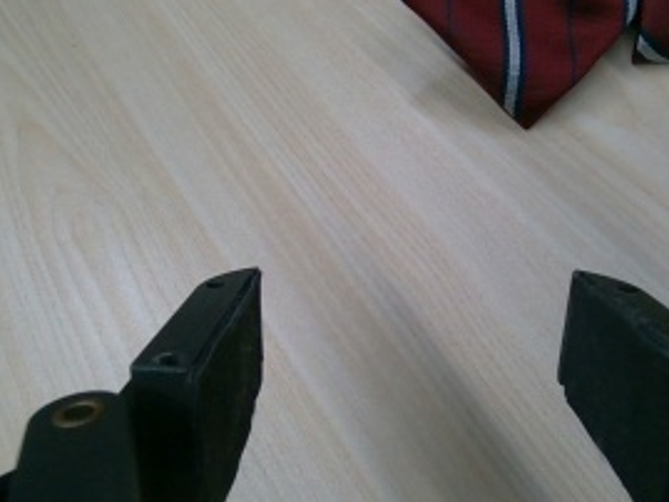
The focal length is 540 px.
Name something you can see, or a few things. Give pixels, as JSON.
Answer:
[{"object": "striped tie", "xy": [530, 31]}]

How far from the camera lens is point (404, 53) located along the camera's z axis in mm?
196

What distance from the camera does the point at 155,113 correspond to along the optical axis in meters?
0.206

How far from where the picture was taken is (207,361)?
7.1cm

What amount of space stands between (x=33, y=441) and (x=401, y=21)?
0.606 feet

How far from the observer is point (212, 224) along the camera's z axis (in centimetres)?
18.5

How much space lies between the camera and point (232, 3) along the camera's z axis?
0.219 metres

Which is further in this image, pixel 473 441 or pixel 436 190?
pixel 436 190

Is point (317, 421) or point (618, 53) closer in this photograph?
point (317, 421)

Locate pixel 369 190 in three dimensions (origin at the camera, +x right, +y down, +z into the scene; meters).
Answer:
(0.012, -0.020, 0.179)

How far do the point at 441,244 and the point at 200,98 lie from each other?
106 millimetres

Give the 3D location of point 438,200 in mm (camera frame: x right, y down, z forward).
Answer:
(34, -16, 173)

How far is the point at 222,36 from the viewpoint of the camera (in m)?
0.213

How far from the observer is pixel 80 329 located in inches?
7.08

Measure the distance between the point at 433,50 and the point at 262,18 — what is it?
6.9 cm

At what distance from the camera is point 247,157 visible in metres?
0.191

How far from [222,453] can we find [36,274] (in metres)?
0.143

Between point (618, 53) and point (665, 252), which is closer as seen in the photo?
point (665, 252)
